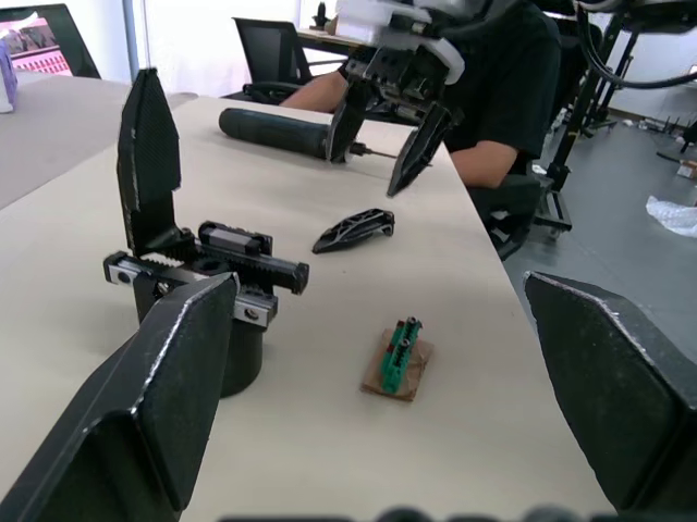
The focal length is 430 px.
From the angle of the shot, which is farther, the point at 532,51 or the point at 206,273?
the point at 532,51

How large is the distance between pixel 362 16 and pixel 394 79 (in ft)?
0.150

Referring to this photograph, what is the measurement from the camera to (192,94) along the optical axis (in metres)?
0.713

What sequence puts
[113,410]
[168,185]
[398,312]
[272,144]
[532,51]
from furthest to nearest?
[532,51] > [272,144] > [398,312] > [168,185] > [113,410]

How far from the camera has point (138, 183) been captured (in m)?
0.161

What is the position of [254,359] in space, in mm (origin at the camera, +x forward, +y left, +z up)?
(206, 45, -48)

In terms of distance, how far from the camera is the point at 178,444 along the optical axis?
68 millimetres

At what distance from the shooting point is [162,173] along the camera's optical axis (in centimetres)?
17.1

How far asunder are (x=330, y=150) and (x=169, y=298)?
0.304 metres

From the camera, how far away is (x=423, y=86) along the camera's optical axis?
0.986ft

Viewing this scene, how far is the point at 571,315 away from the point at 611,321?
0.036 ft

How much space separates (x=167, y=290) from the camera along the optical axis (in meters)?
0.173

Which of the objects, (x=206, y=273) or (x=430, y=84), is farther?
(x=430, y=84)

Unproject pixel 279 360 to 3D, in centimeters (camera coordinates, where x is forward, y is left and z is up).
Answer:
(23.4, 3.8, -5.5)

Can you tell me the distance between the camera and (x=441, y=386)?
0.229m

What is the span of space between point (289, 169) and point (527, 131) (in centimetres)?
54.3

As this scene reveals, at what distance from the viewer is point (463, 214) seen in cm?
42.6

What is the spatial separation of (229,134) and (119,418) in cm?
52.5

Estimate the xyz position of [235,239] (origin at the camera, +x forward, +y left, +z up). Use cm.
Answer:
(19.7, 5.2, 0.9)

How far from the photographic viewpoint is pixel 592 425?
76 millimetres

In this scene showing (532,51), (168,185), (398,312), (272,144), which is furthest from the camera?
(532,51)

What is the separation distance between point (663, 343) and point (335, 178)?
0.415m

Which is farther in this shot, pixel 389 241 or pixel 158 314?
pixel 389 241
